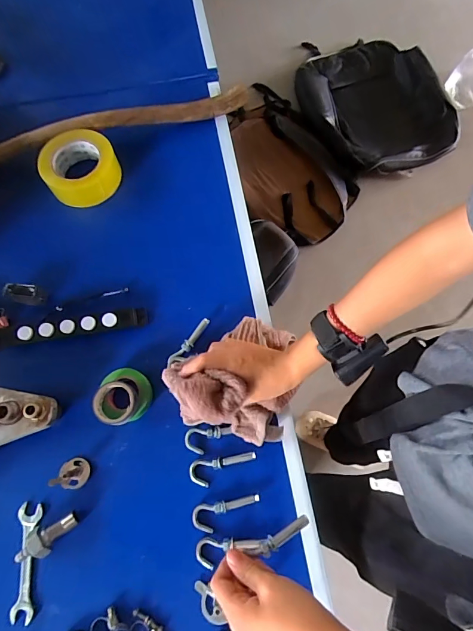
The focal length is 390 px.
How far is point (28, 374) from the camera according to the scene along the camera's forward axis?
546 millimetres

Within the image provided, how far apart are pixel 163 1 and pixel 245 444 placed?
0.976 m

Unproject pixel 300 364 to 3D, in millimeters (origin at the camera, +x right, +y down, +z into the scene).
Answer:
(74, 57, 457)

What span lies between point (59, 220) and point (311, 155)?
4.013 feet

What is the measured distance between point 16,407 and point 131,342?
16.3 centimetres

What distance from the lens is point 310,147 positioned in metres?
1.605

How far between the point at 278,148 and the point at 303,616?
1593 millimetres

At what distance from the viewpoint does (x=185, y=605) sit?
1.529 feet

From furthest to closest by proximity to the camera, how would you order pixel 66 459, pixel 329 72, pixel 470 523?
pixel 329 72, pixel 66 459, pixel 470 523

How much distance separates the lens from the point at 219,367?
18.07 inches

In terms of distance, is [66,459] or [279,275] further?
[279,275]

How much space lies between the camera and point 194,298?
1.948ft

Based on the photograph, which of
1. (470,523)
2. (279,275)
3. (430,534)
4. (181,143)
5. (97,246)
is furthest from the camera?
(279,275)

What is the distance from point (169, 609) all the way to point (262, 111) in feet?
5.870

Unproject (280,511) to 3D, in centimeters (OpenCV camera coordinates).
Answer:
(5.4, 24.2, 48.4)

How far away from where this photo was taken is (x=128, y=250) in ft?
2.050

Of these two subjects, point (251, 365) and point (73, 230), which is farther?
point (73, 230)

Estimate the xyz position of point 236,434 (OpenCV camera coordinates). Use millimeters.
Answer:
(0, 156, 516)

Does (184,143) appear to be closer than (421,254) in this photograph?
No

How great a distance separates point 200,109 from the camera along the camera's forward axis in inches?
27.25

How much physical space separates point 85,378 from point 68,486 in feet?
0.452

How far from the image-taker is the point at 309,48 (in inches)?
71.96

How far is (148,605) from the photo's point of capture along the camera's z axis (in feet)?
1.523
